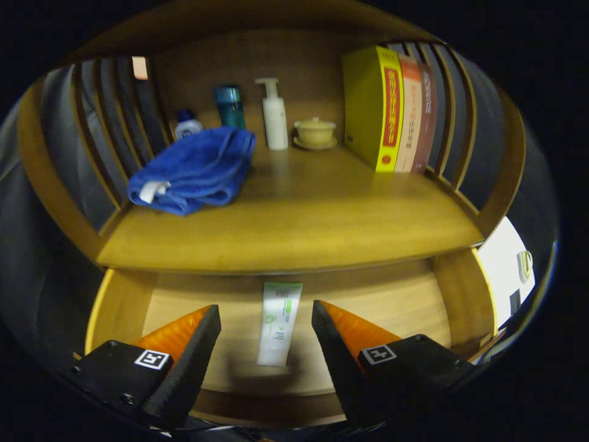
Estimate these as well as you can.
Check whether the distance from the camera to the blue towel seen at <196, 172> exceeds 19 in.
No.

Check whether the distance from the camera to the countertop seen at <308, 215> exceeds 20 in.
No.

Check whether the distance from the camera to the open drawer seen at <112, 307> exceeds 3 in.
Yes.

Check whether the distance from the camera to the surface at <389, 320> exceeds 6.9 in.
Yes.

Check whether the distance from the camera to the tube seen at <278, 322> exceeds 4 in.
Yes.

